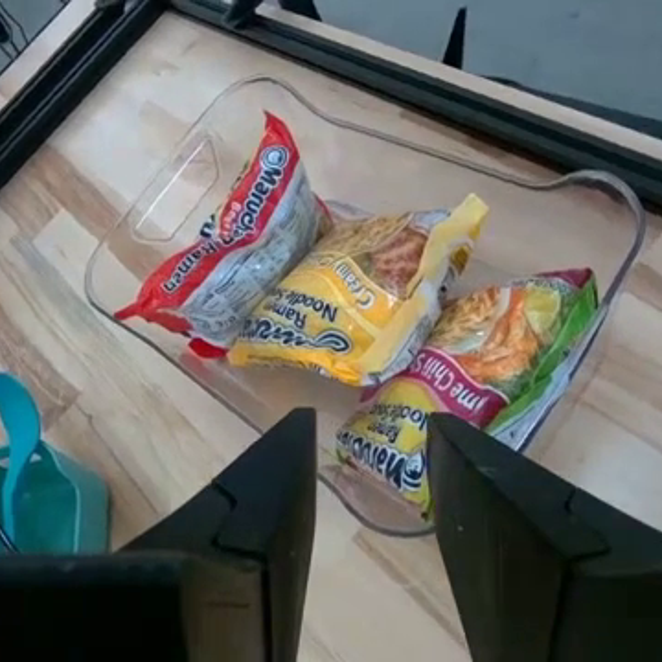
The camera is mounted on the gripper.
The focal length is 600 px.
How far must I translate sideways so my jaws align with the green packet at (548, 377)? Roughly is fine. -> right: 76 mm
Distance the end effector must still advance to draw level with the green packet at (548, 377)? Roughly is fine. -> 109 mm
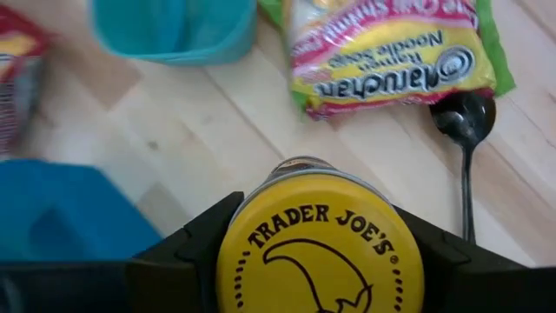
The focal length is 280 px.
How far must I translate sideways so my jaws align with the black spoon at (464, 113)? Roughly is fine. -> right: 121 mm
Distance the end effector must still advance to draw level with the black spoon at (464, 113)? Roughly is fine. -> 101 mm
